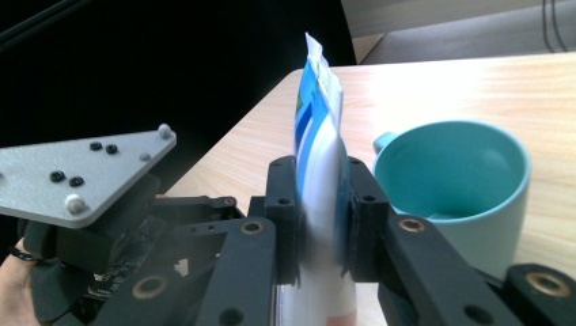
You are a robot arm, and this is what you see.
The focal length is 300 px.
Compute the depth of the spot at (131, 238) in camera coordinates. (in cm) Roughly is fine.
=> About 15 cm from the camera.
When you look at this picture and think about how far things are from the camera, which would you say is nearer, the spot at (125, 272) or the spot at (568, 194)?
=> The spot at (125, 272), it seems.
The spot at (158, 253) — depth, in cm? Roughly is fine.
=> 15 cm or so.
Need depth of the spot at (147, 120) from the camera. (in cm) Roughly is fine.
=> It's about 122 cm away.
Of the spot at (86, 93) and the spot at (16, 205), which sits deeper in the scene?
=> I think the spot at (86, 93).
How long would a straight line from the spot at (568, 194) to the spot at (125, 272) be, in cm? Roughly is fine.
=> Best guess: 31 cm.
